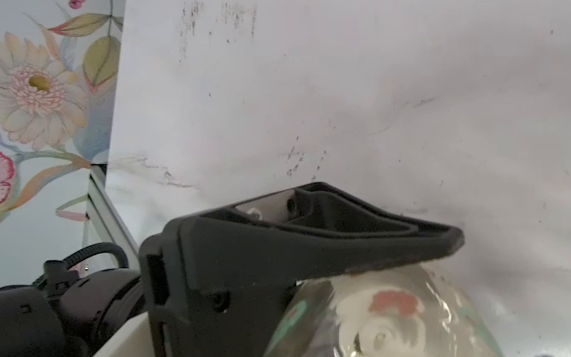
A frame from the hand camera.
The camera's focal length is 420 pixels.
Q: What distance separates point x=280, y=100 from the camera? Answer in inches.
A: 11.9 inches
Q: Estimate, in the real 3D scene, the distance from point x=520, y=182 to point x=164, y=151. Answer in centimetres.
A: 37.6 centimetres
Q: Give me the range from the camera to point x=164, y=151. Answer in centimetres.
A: 46.7 centimetres
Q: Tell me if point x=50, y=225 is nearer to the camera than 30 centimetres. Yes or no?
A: no
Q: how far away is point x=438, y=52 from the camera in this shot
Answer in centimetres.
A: 19.2 centimetres
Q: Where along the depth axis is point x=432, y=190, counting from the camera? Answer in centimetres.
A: 20.0 centimetres
